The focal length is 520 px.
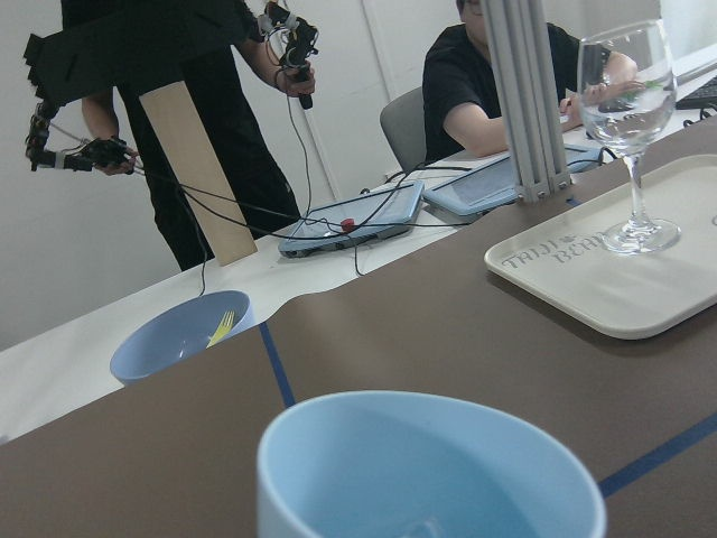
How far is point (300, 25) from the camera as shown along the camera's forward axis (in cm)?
111.6

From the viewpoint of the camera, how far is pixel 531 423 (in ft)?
1.150

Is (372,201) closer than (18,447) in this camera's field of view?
No

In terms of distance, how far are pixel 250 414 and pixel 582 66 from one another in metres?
0.420

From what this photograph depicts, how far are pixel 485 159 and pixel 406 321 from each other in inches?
31.37

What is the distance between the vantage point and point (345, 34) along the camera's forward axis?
2.366 m

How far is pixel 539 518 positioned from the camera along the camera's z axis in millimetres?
160

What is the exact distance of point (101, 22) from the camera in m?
0.970

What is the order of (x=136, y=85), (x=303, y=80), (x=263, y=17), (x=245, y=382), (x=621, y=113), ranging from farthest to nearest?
(x=303, y=80) > (x=263, y=17) > (x=136, y=85) > (x=245, y=382) > (x=621, y=113)

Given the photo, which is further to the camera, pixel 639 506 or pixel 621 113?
pixel 621 113

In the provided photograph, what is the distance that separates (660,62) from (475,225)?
0.925 ft

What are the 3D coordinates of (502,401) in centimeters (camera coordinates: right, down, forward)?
(10.4, 9.4, 37.8)

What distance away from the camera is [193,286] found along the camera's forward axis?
3.716ft

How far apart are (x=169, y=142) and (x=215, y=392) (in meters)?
0.722

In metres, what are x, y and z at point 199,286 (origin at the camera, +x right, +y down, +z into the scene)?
(-0.340, 0.031, 1.115)

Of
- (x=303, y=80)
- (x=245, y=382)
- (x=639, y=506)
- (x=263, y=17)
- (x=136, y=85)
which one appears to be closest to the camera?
(x=639, y=506)

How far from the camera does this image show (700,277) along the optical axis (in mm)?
425

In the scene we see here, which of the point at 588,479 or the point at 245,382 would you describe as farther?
the point at 245,382

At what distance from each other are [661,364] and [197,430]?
0.380 metres

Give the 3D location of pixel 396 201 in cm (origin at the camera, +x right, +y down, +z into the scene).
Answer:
(7.7, -14.8, 109.0)

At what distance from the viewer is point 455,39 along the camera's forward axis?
4.426 ft

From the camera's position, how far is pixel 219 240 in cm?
115.5

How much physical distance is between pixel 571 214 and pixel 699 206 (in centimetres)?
12.1
